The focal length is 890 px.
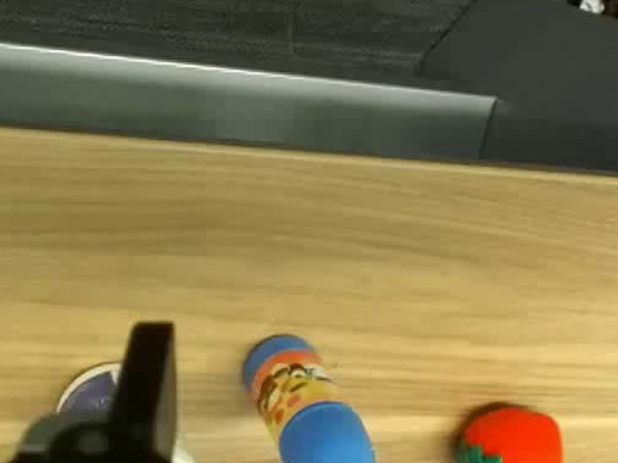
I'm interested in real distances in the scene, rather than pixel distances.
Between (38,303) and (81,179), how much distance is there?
0.052 m

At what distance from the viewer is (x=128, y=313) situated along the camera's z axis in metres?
0.344

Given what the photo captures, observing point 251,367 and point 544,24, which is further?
point 544,24

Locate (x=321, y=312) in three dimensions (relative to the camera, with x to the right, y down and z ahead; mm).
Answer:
(5, 34, 374)

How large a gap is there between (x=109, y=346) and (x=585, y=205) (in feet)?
0.699

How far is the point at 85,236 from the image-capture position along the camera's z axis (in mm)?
325

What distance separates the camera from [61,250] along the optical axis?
32.4 cm

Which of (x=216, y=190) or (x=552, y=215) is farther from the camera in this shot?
(x=552, y=215)

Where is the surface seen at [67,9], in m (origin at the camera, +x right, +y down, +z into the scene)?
(-0.365, -0.337, 1.330)

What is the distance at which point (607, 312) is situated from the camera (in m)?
0.429

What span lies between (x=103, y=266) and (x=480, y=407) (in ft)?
0.647

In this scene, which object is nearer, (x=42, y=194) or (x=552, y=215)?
(x=42, y=194)

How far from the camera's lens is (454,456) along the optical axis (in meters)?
0.435

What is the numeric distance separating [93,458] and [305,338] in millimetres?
269

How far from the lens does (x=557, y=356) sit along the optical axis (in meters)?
0.431

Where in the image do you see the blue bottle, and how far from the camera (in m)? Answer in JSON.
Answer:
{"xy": [324, 445], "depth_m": 0.312}

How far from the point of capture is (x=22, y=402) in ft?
1.129

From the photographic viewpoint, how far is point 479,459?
0.405 m
